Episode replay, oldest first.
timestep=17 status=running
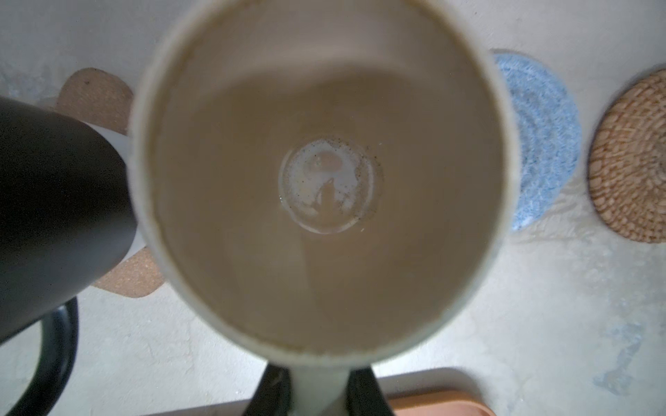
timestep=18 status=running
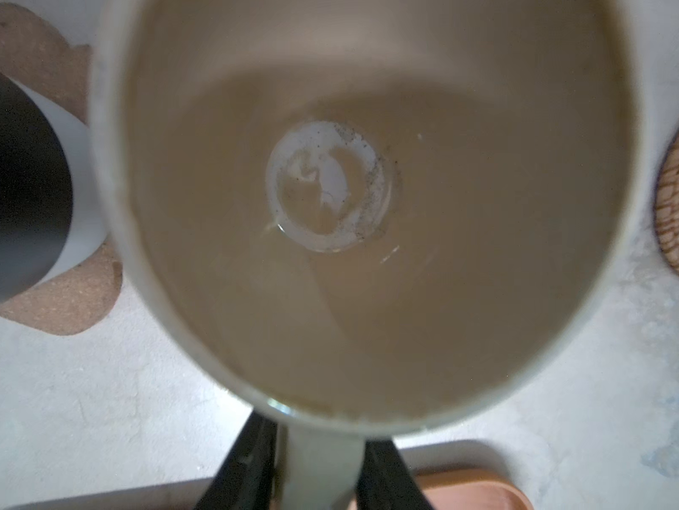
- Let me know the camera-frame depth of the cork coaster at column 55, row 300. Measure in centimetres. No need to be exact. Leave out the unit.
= 12
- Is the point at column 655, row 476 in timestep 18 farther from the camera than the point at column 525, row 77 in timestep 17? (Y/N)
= Y
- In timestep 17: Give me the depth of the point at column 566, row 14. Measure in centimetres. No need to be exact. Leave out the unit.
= 14
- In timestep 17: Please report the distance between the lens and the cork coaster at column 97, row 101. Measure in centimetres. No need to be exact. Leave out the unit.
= 13
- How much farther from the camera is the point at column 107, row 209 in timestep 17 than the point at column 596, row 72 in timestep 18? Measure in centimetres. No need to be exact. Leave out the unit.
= 4
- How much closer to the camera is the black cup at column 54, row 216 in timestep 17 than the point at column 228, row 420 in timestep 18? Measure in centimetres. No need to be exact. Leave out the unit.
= 8
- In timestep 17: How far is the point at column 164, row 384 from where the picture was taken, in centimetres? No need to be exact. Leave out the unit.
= 16
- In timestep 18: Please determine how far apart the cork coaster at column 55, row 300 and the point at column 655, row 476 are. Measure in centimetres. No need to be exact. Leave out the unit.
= 35
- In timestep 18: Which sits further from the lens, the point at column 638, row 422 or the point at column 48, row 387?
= point at column 638, row 422
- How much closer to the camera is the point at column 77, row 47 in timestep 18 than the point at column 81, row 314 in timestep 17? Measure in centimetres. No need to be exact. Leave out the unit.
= 5
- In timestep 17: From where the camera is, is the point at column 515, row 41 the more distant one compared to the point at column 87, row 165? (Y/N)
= Y
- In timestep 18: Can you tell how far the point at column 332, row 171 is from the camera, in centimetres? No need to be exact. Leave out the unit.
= 12
